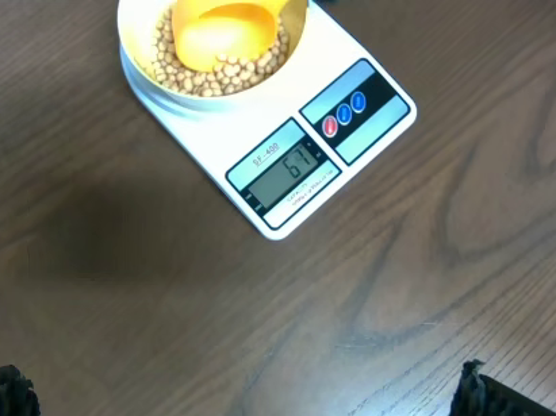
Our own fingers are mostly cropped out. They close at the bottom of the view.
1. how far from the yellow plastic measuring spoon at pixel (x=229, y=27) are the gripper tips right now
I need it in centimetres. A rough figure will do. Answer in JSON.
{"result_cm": 28}
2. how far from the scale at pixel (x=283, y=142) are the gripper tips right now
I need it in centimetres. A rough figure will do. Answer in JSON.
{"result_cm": 25}
